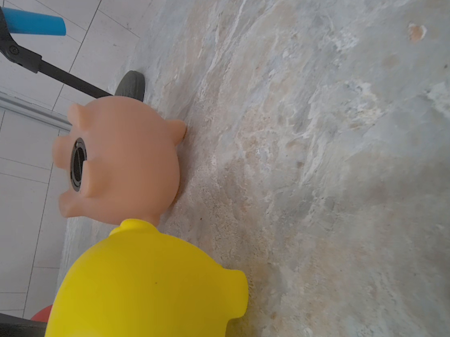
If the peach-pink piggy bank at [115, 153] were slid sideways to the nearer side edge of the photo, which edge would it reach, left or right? left
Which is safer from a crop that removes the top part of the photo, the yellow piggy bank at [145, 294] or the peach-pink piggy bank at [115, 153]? the yellow piggy bank
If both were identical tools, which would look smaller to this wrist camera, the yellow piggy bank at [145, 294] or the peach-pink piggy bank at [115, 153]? the peach-pink piggy bank
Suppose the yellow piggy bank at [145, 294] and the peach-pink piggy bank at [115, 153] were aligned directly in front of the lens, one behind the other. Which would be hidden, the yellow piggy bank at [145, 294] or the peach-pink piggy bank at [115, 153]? the peach-pink piggy bank
